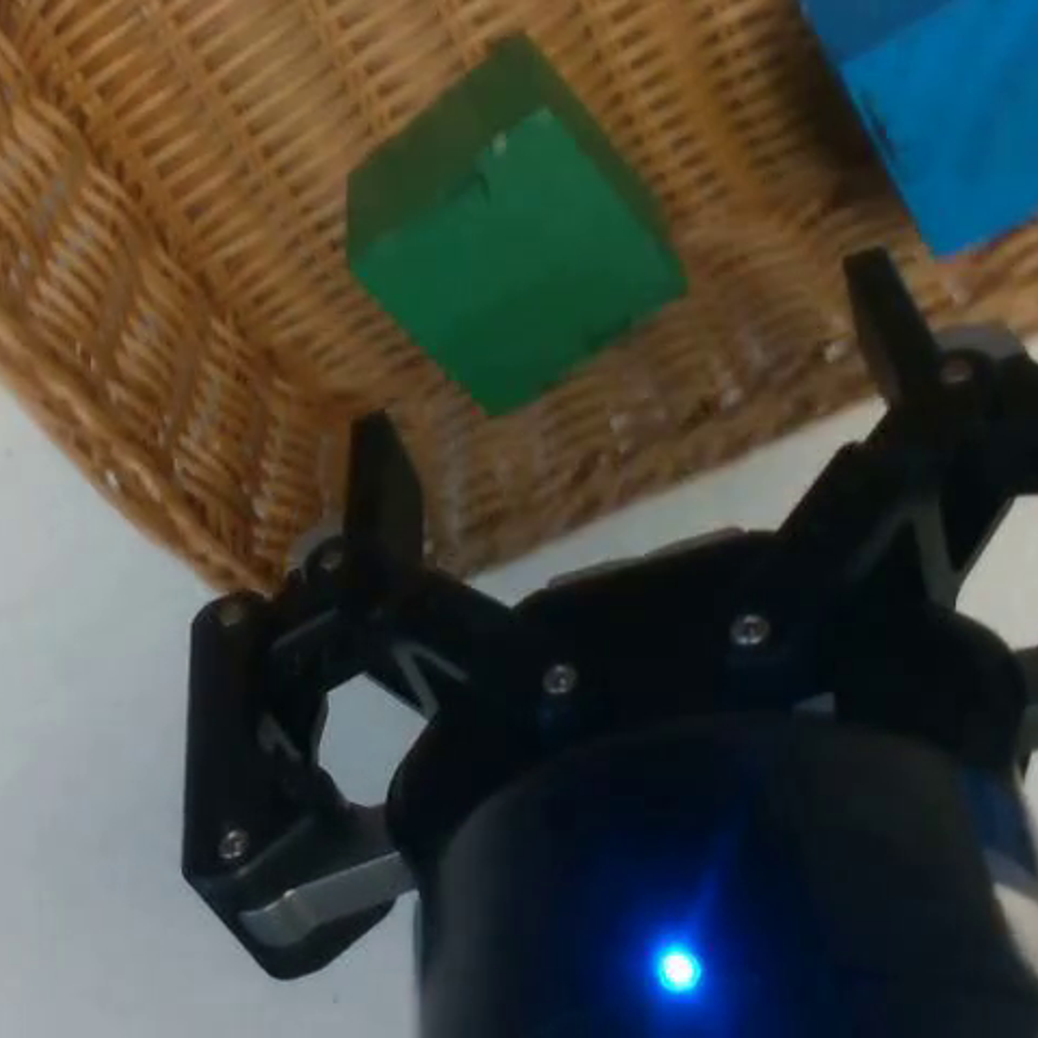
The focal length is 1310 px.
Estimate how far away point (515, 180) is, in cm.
25.1
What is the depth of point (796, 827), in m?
0.110
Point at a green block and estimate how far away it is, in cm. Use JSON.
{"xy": [504, 236], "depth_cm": 25.9}
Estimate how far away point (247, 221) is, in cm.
31.2
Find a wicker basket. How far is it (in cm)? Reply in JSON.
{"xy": [102, 182], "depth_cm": 30.3}
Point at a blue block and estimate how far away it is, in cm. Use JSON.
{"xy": [972, 91], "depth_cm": 23.9}
